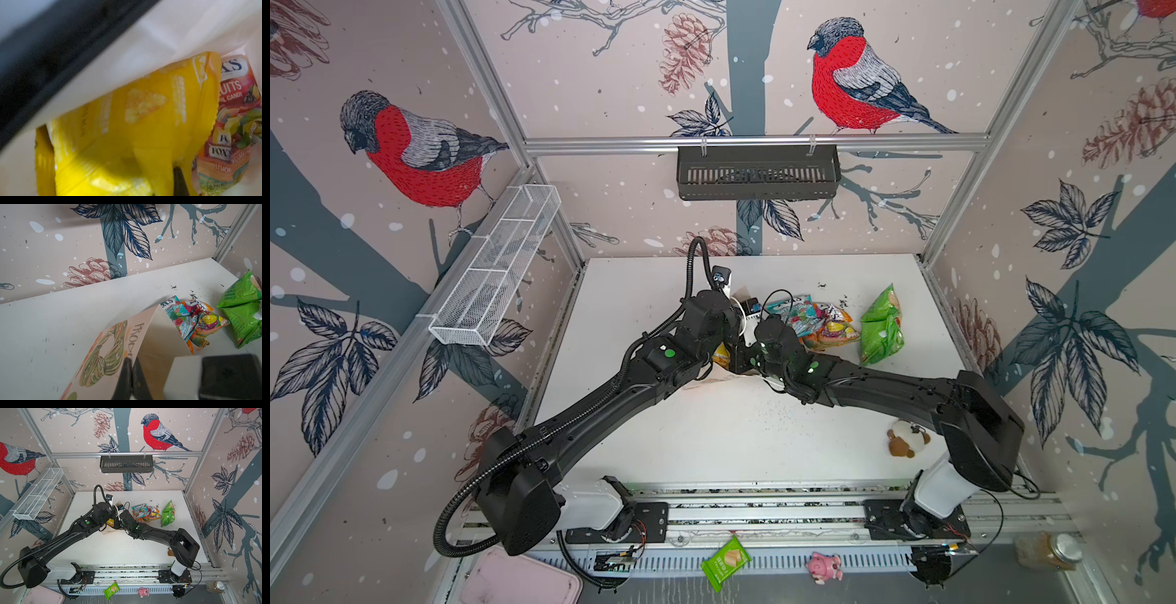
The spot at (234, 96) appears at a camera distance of 154 mm.
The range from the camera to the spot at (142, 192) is 82 mm.
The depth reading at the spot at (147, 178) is 75 mm.
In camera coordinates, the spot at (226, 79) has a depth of 152 mm.
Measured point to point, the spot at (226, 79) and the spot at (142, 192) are 118 mm apart.
